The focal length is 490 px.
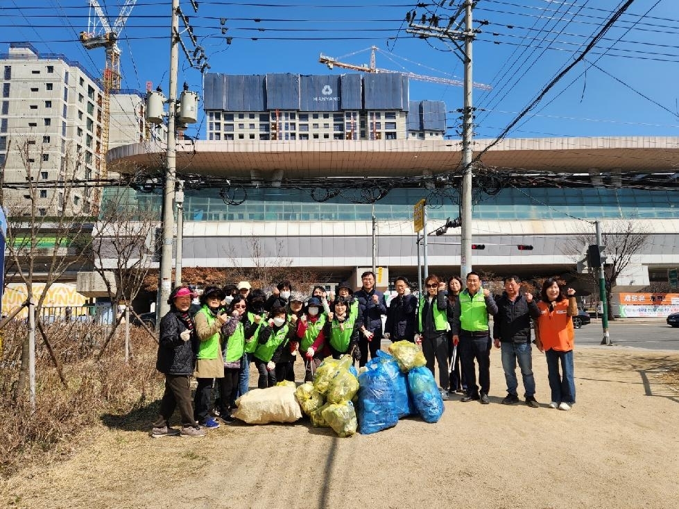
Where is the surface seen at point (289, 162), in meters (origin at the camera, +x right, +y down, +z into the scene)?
(-4.49, -8.26, 44.12)

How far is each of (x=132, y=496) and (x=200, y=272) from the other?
36.7 m

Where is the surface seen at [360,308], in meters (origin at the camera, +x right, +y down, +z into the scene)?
(0.31, 0.81, 7.29)

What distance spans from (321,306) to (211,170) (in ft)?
133

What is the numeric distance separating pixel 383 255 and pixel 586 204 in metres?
18.7

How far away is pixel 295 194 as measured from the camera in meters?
43.5

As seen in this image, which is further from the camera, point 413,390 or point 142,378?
point 142,378

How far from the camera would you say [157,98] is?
12.5 m

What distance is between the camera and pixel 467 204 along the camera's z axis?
529 inches

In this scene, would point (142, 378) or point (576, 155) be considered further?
point (576, 155)

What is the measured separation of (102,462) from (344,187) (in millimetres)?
13958

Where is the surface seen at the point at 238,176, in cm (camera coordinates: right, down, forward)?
(-936, -721, 4541)

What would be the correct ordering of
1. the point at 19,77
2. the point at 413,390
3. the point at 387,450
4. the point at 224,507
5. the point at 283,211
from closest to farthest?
the point at 224,507, the point at 387,450, the point at 413,390, the point at 283,211, the point at 19,77

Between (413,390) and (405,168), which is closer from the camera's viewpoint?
(413,390)

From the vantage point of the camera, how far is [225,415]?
620 centimetres

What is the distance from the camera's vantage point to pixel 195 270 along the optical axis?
39.5m

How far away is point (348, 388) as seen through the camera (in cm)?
559

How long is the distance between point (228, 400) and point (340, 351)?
5.40 ft

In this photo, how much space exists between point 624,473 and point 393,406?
7.57 ft

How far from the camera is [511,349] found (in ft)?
22.6

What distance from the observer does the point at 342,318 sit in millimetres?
6723

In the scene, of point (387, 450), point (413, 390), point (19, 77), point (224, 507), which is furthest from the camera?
point (19, 77)

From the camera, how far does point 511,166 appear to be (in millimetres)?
45969
